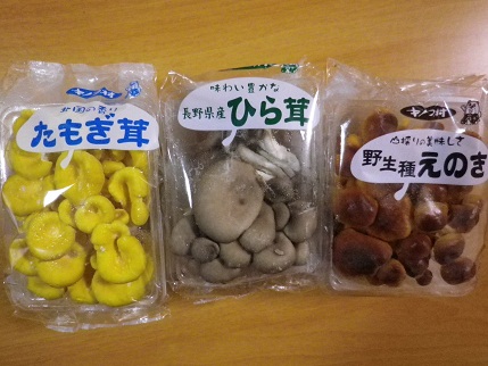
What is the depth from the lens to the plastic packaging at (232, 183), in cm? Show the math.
Opposite edges: (243, 66), (243, 294)
Actual size parallel to the image plane ≈ 17.5 cm
Size in pixels = 294 − 66 = 228 px
Focal length ≈ 390 px
Depth = focal length × actual size / size in pixels = 390 × 17.5 / 228 = 29.9 cm
